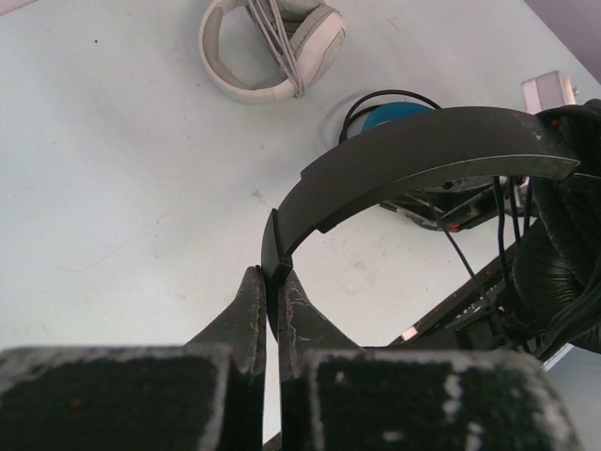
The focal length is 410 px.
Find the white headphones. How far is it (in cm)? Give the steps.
Pixel: (309, 18)
Edge pixels: (201, 52), (337, 52)
Size in pixels = 337 - 201 = 136 px
Real size ≈ 19.0 cm
Distance from the camera = focal length * real size / size in pixels = 410 * 19.0 / 136 = 57.3 cm
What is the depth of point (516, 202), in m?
0.31
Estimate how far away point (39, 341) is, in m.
0.48
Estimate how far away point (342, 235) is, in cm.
56.2
